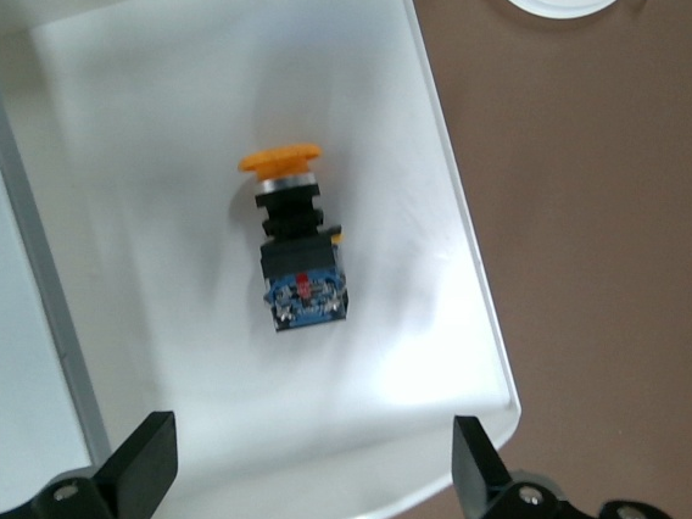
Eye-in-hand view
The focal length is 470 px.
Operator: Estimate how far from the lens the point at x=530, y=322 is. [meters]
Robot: The distance from the camera to the point at x=530, y=322 is 0.429 meters.
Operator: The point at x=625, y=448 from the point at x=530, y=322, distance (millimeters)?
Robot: Taking depth into account, the point at x=625, y=448 and the point at x=530, y=322 are 155 millimeters apart.
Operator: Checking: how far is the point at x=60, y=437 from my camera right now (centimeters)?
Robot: The point at x=60, y=437 has a depth from the camera of 24.3 centimeters.
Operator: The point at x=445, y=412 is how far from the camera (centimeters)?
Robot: In this image, the depth of the point at x=445, y=412 is roughly 28.3 centimeters.
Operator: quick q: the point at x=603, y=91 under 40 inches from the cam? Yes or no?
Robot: Yes.
